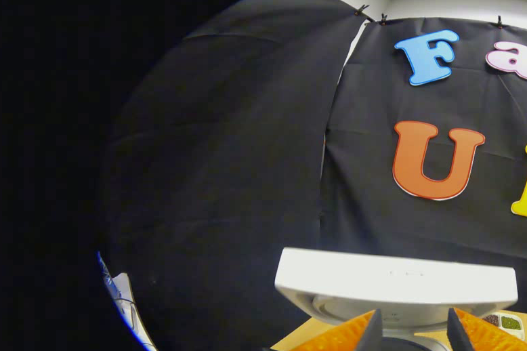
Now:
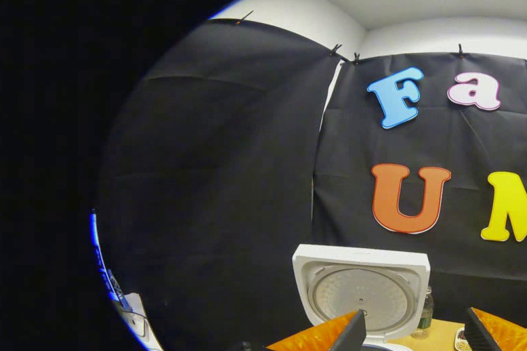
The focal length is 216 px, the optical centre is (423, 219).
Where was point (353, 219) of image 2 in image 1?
[369, 180]
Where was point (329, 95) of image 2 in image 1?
[351, 51]
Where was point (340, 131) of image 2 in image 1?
[361, 85]
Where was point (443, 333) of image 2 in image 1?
hidden
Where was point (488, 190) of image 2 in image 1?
[524, 160]
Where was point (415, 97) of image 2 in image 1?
[449, 57]
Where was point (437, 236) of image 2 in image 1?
[464, 204]
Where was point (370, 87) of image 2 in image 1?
[399, 45]
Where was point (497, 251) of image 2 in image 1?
[526, 228]
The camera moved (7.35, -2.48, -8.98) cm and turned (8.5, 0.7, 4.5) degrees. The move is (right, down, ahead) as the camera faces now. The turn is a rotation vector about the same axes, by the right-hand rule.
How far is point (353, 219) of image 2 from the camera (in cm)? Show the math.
In image 1: (369, 180)
Lens distortion: too large to triangulate
Estimated depth ≈ 82.9 cm
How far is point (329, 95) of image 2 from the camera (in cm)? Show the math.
In image 1: (351, 51)
Lens distortion: too large to triangulate
Estimated depth ≈ 79.7 cm
